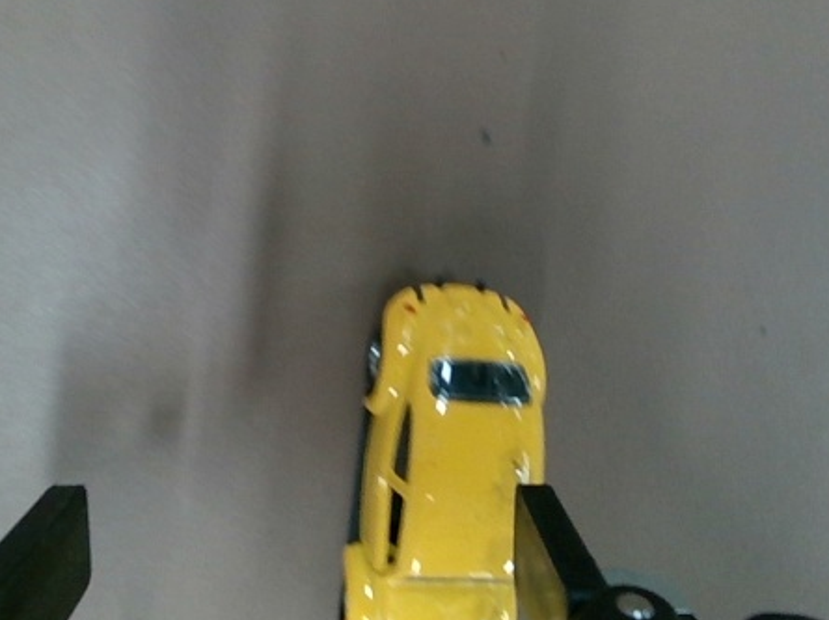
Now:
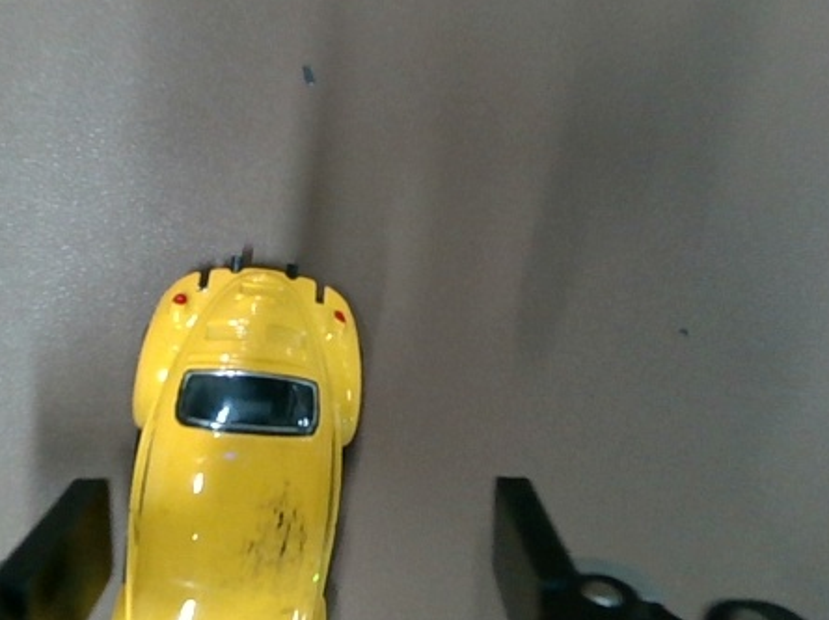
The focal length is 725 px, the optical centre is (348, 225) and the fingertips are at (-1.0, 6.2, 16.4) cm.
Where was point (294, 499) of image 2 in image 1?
[521, 452]
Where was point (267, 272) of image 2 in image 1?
[464, 287]
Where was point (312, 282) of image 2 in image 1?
[496, 294]
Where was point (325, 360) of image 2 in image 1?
[521, 350]
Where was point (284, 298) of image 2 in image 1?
[485, 307]
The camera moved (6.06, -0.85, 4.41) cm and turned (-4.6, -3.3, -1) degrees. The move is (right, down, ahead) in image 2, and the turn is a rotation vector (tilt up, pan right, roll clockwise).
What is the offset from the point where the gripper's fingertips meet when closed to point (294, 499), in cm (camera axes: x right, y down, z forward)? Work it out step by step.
In image 1: (521, 452)
Lens distortion: small
Corrected for the turn = (521, 452) rotated by (4.6, 3.3, 1) degrees = (558, 396)
Shift in x = 558 − 294 = 264 px
Pixels from centre = 558 − 348 = 210 px
Depth = (focal length × move right − pixels from centre × move ahead) ÷ shift = (725 × 6.06 − 210 × 4.41) ÷ 264 = (4393.5 − 926.1) ÷ 264 = 3467.4 ÷ 264 = 13.1 cm
Right of the camera = (x − centre x) × depth ÷ focal length = (294 − 348) × 13.1 ÷ 725 = -1.0 cm
Down from the camera = (y − centre y) × depth ÷ focal length = (499 − 225) × 13.1 ÷ 725 = 5.0 cm
From the fingertips = (right, down, depth) − fingertips = (-1.0, 5.0, 13.1) − (-1.0, 6.2, 16.4) = (0.0, -1.2, -3.3) cm
Between the fingers? maybe
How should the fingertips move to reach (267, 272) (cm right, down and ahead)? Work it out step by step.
In image 1: (464, 287)
Lens distortion: small
Corrected for the turn = (464, 287) rotated by (4.6, 3.3, 1) degrees = (506, 231)
Shift in x = 506 − 267 = 239 px
Pixels from centre = 506 − 348 = 158 px
Depth = (focal length × move right − pixels from centre × move ahead) ÷ shift = (725 × 6.06 − 158 × 4.41) ÷ 239 = (4393.5 − 696.78) ÷ 239 = 3696.72 ÷ 239 = 15.5 cm
Right of the camera = (x − centre x) × depth ÷ focal length = (267 − 348) × 15.5 ÷ 725 = -1.7 cm
Down from the camera = (y − centre y) × depth ÷ focal length = (272 − 225) × 15.5 ÷ 725 = 1.0 cm
From the fingertips = (right, down, depth) − fingertips = (-1.7, 1.0, 15.5) − (-1.0, 6.2, 16.4) = (-0.7, -5.2, -0.9) cm
Between the fingers? no
